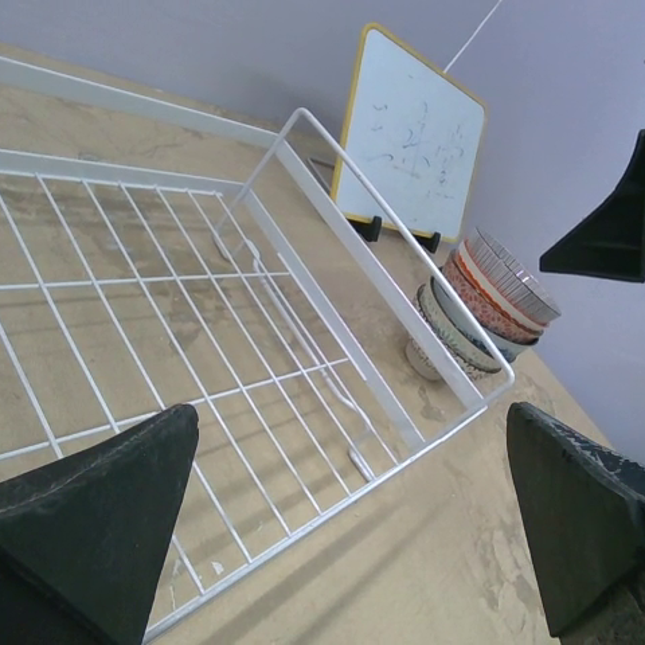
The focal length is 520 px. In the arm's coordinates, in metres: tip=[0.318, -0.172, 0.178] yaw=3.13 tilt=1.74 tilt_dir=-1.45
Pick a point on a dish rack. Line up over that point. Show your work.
Dish rack: pixel (233, 294)
Spot straight below the gripper: (132, 635)
Error right in the picture ~ -0.017 m, ignoring height (the point only appears right of the landing spot because of the viewpoint)
Error up in the picture ~ 0.254 m
Picture right, in the arm's axes = (cos(yaw), sin(yaw)) = (cos(3.13), sin(3.13)) = (-1.000, 0.012)
Picture up, in the arm's axes = (-sin(yaw), cos(yaw)) = (-0.012, -1.000)
Move = error right * picture right + error up * picture up = -0.017 * (-1.000, 0.012) + 0.254 * (-0.012, -1.000) = (0.014, -0.254) m
Target = tip + move = (0.318, -0.172) + (0.014, -0.254) = (0.332, -0.426) m
Length of the move = sqrt(0.014**2 + (-0.254)**2) = 0.254 m
Lined up to begin with (within 0.02 m)? 0.254 >= 0.02, so no
